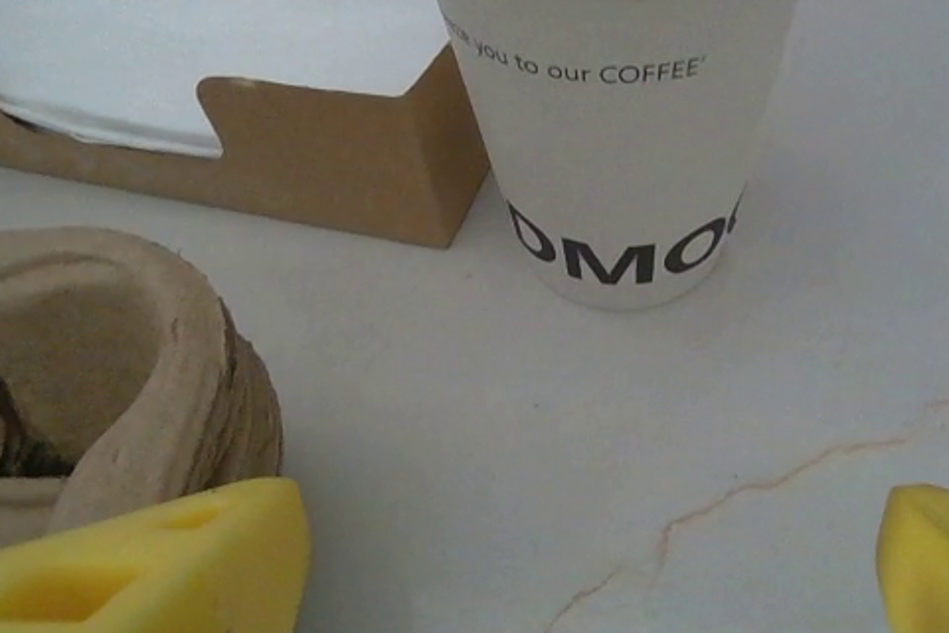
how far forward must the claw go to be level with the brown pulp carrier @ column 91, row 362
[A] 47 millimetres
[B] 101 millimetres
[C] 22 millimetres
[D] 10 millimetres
A
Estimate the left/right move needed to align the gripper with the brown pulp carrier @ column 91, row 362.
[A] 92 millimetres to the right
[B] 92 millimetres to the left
B
